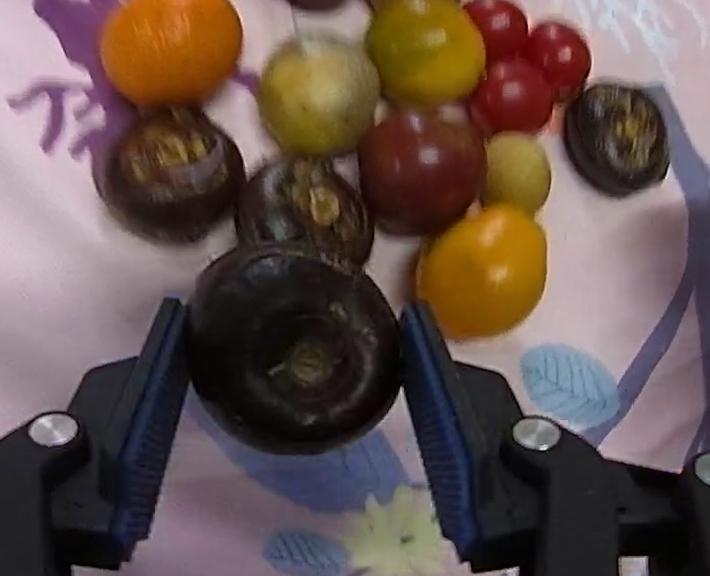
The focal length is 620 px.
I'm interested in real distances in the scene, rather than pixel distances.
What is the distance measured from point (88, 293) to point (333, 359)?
0.312 feet

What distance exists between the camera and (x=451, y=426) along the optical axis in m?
0.088

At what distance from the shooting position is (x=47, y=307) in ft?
0.551

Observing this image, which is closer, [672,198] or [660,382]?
[660,382]

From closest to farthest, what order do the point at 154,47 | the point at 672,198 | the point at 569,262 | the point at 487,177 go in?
the point at 154,47
the point at 487,177
the point at 569,262
the point at 672,198

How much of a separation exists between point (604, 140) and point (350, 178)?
10.0cm

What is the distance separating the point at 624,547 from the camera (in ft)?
0.245

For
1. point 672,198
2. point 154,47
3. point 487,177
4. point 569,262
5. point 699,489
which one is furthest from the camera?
point 672,198

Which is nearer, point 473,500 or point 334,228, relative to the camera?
point 473,500

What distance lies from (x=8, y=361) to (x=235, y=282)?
0.305 feet

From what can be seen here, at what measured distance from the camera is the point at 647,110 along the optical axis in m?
0.221

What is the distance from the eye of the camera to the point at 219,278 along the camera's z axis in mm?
116

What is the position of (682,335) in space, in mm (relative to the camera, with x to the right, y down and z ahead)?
(132, 25, 229)

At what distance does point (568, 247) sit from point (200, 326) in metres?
0.156

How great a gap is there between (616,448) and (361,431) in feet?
0.434

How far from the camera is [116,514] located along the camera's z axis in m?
0.071

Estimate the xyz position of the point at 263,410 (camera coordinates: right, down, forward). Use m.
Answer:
(-0.016, 0.023, 0.112)

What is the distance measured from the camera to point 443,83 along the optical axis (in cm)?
19.9

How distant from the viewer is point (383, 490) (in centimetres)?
18.4

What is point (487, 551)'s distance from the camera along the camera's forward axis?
0.073 m

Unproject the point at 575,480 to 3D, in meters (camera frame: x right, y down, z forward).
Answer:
(0.028, 0.026, 0.074)
